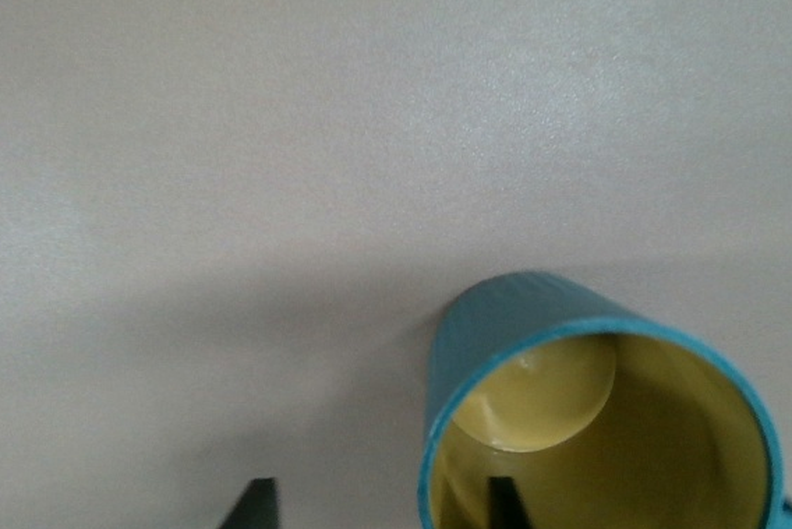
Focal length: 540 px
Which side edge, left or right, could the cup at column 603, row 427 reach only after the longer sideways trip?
Left
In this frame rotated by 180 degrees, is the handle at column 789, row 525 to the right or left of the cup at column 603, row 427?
Left
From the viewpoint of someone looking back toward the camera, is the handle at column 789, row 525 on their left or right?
Left
